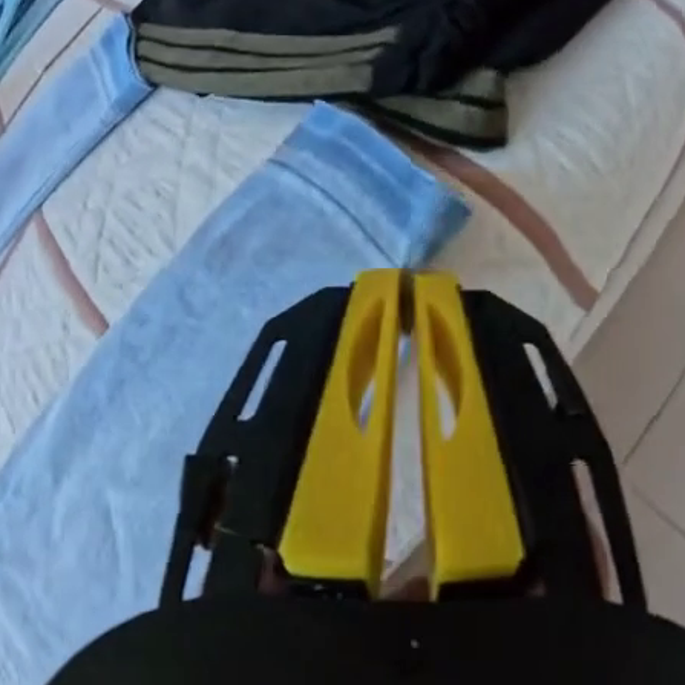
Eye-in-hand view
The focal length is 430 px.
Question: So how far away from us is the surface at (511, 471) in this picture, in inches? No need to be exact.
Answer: Maybe 3 in.

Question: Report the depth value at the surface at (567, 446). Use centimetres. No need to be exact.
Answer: Depth: 7 cm.

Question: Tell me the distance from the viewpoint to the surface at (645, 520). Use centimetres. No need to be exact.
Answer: 65 cm, roughly.

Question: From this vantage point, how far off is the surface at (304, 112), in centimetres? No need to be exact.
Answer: Somewhere near 23 cm.

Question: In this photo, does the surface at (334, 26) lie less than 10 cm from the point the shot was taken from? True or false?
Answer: False

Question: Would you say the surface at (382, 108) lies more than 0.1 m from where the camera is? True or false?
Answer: True

